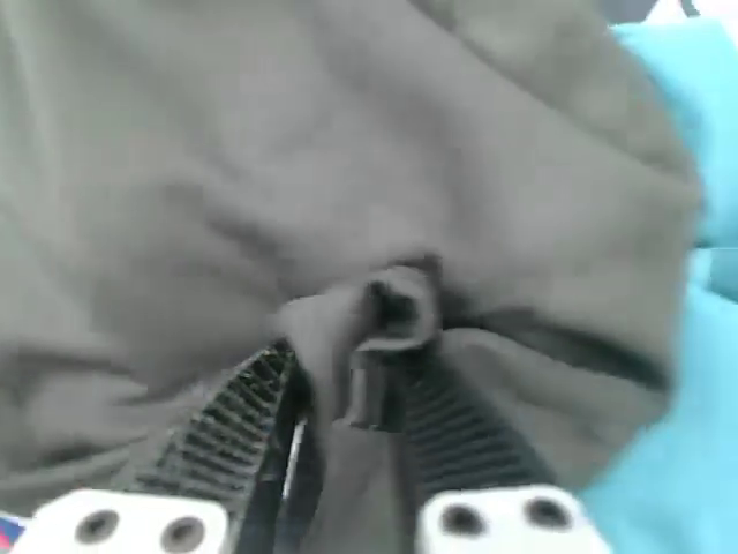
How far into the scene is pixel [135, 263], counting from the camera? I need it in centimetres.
About 12.7cm.
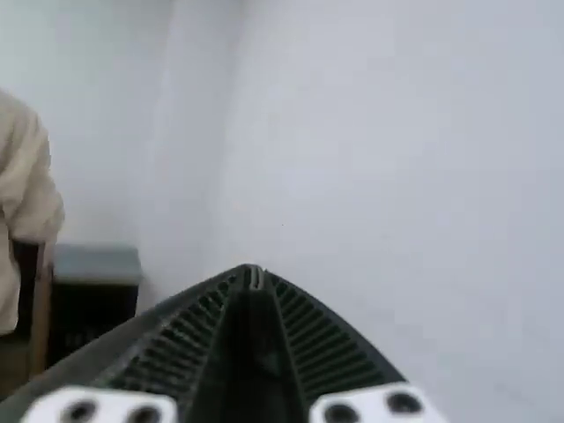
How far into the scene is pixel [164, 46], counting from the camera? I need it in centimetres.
About 110.9cm.
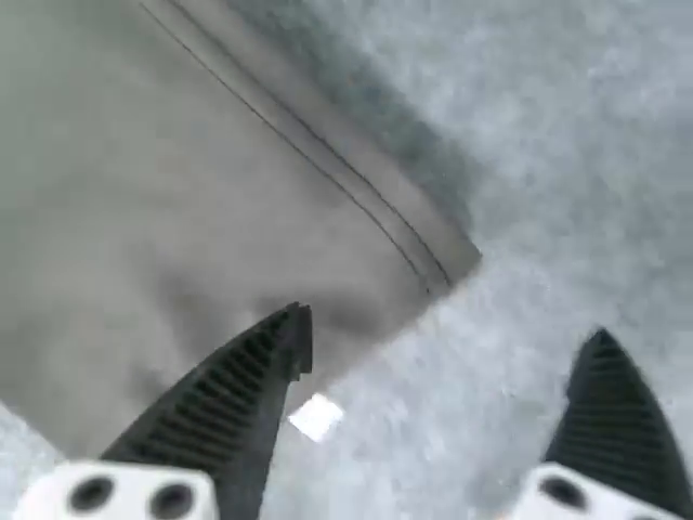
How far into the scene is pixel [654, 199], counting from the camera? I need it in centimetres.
About 15.2cm.
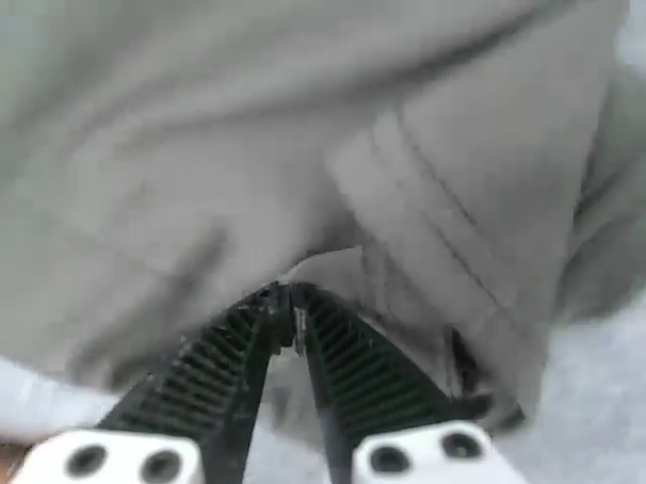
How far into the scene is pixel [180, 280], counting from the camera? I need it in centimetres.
About 14.9cm.
